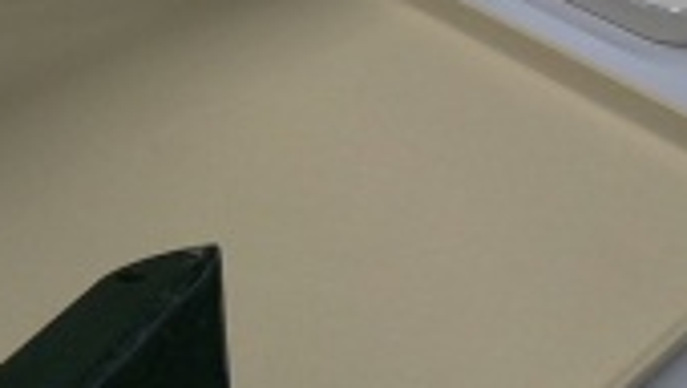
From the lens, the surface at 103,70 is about 14.4 inches away.
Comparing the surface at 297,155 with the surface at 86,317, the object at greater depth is the surface at 297,155.
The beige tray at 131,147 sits 12.8 inches from the camera.
